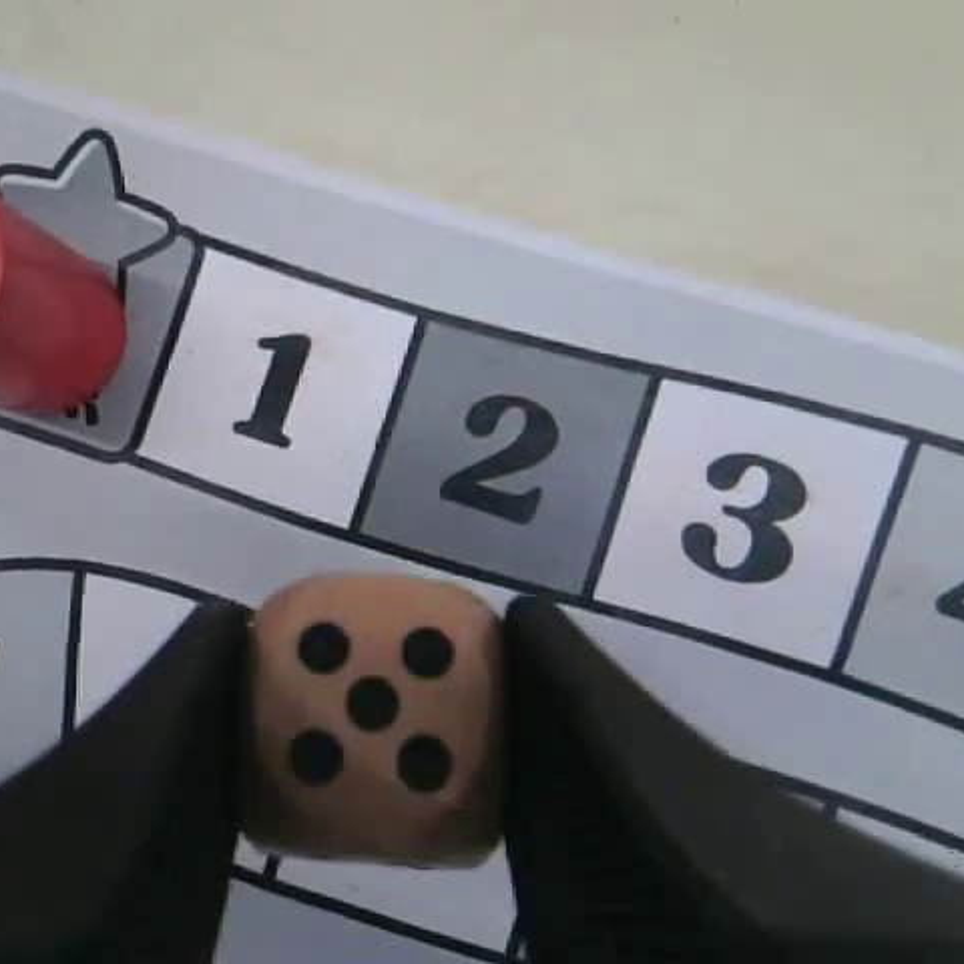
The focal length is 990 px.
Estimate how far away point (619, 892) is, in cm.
7.6
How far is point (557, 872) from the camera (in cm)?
9.5
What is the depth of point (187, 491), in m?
0.196
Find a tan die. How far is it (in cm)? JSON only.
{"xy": [374, 707], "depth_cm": 10.8}
